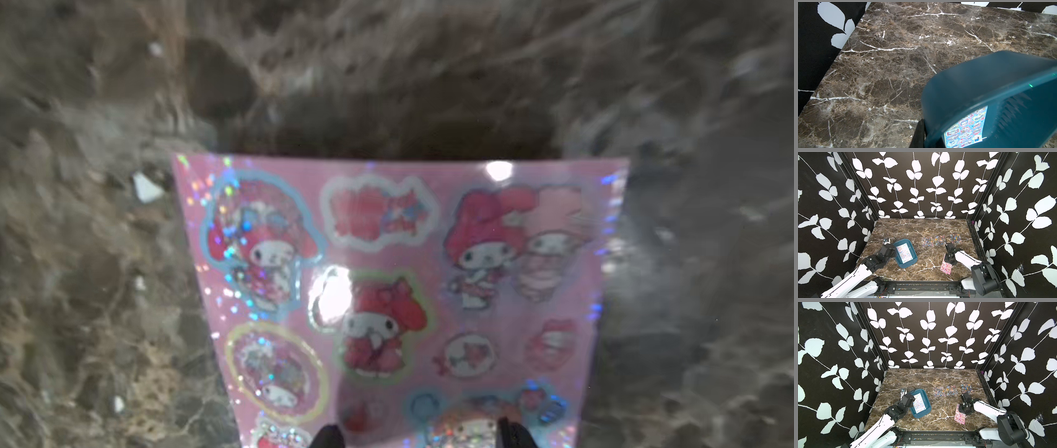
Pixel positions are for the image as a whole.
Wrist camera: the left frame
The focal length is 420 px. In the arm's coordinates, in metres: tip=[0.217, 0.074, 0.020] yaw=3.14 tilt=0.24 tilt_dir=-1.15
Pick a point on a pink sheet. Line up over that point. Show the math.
Pink sheet: pixel (408, 270)
Going straight down, the gripper lands at: (421, 419)
Gap right in the picture ≈ -0.003 m
Gap up in the picture ≈ 0.037 m
Picture right, in the arm's axes = (cos(yaw), sin(yaw)) = (cos(3.14), sin(3.14)) = (-1.000, 0.002)
Picture up, in the arm's axes = (-sin(yaw), cos(yaw)) = (-0.002, -1.000)
Move = gap right × picture right + gap up × picture up = -0.003 × (-1.000, 0.002) + 0.037 × (-0.002, -1.000) = (0.003, -0.037) m
New position = tip + move = (0.217, 0.074) + (0.003, -0.037) = (0.220, 0.037) m
Length of the move = √(0.003² + (-0.037)²) = 0.037 m
Lined up already (within 0.02 m)? 0.037 ≥ 0.02, so no
